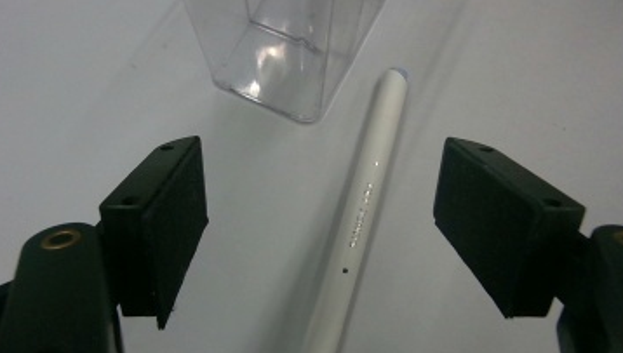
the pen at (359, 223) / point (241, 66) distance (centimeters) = 9.8
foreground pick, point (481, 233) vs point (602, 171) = point (481, 233)
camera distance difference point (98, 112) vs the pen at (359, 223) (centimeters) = 2.8
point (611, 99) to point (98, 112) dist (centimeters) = 25.5
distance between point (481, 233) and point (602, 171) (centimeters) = 13.0
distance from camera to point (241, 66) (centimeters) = 18.8
